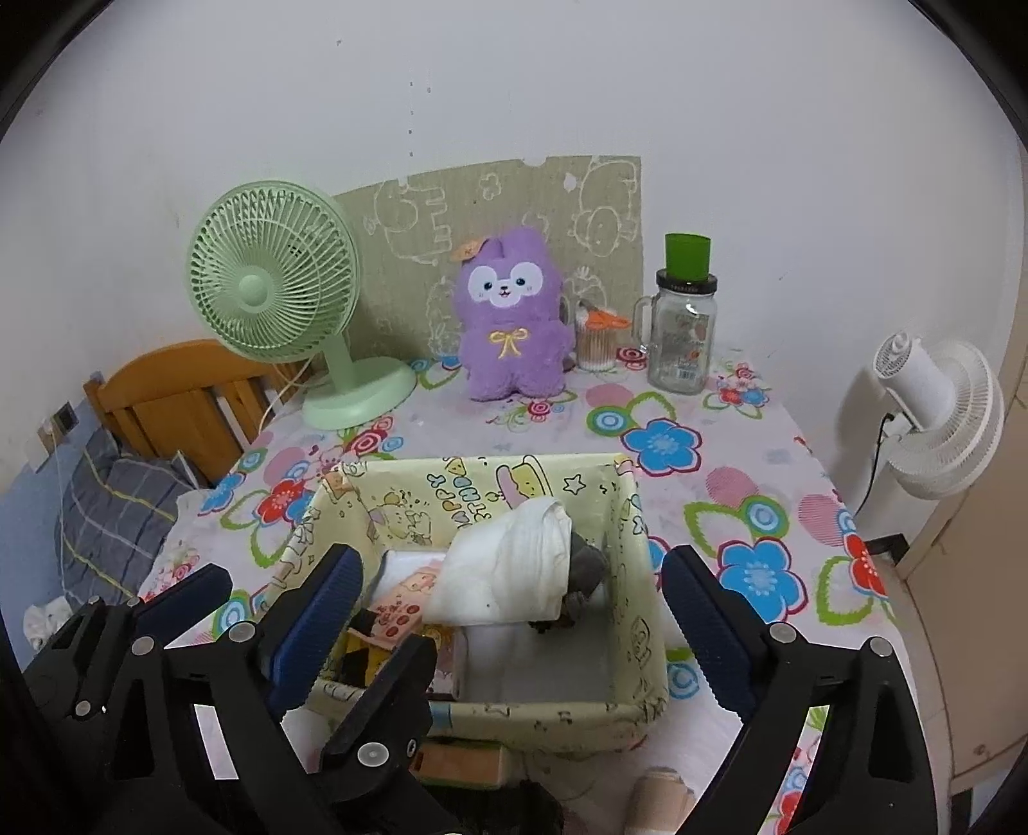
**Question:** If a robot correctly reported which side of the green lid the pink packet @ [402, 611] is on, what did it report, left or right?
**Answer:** left

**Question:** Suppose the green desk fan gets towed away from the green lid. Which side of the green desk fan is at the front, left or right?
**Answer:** left

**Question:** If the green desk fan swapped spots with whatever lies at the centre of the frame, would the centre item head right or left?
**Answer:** left

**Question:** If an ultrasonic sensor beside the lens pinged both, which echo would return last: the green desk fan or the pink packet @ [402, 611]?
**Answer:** the green desk fan

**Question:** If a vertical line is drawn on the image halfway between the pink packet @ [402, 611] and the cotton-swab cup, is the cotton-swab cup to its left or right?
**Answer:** right

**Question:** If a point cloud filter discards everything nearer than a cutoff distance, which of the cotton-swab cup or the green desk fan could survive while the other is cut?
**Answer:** the cotton-swab cup

